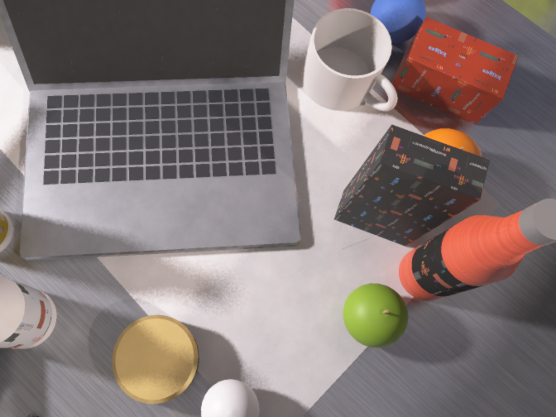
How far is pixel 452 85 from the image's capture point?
602mm

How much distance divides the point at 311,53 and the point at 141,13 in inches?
7.52

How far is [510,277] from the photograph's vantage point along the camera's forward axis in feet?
1.96

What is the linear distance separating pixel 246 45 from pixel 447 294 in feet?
1.14

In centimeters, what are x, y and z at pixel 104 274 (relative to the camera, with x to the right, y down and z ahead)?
(-19.0, 7.2, 54.6)

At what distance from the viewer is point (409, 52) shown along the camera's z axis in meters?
0.60

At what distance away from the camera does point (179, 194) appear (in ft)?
1.86

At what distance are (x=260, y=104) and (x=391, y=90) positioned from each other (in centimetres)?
15.2

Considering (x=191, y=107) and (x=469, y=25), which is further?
(x=469, y=25)

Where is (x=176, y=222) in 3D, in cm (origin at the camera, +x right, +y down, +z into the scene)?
(-11.3, 1.5, 55.9)

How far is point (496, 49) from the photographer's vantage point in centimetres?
60.5

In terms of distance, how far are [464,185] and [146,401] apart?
352 mm

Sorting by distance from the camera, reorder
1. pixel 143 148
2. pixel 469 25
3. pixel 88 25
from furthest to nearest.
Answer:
pixel 469 25, pixel 143 148, pixel 88 25

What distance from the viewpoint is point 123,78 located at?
0.59 meters

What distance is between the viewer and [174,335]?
0.50m

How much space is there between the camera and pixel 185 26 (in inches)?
21.63
